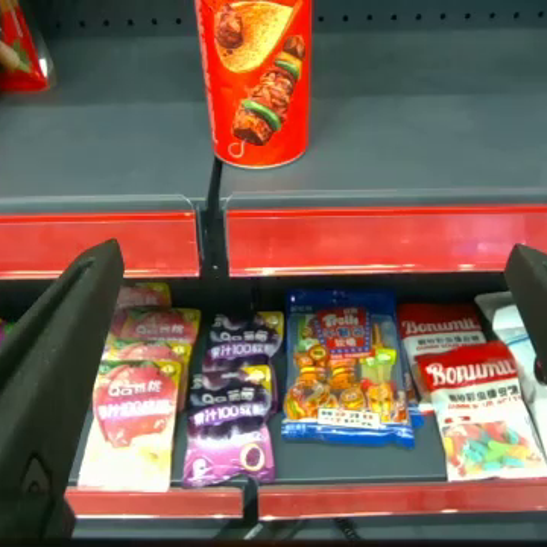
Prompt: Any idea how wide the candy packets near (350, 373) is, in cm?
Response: 15.6 centimeters

